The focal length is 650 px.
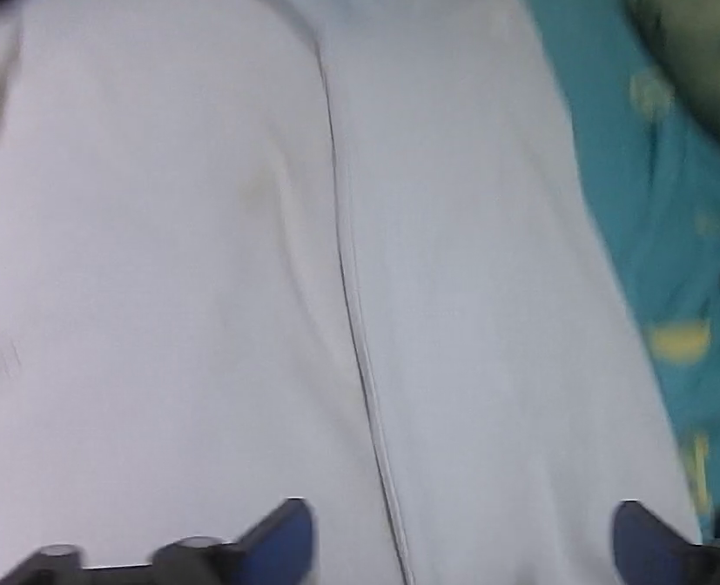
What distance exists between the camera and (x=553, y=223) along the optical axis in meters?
0.370

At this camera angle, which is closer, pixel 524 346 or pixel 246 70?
pixel 524 346

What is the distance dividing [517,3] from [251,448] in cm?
46.7

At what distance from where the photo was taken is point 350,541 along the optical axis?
239 millimetres

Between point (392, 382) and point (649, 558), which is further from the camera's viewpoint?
point (392, 382)

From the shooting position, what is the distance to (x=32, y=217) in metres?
0.287

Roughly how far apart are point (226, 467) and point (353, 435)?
5.5 cm

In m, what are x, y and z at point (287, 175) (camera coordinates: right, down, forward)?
(-0.039, -0.062, 0.341)

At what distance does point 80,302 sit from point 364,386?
0.133m

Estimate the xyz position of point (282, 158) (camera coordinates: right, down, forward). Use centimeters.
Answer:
(-4.3, -7.3, 34.8)

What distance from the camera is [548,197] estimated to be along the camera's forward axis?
38.3 centimetres

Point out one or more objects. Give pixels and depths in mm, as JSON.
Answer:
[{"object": "pale garment", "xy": [215, 272], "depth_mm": 297}]

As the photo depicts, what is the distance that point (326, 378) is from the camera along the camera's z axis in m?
0.278

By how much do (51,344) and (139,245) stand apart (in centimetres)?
6.4

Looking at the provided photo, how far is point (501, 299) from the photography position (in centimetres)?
32.6

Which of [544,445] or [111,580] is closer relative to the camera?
[111,580]

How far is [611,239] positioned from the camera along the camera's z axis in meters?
0.400

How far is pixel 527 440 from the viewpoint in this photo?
28.4 centimetres
